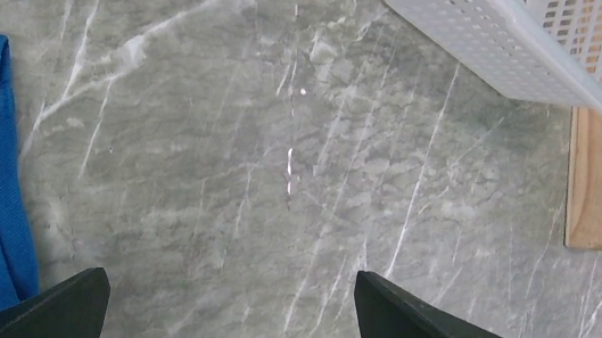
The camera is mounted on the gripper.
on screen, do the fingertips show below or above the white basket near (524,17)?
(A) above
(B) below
B
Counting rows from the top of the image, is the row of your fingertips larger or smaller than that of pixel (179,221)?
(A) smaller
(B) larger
B
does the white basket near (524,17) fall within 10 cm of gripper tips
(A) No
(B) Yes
A
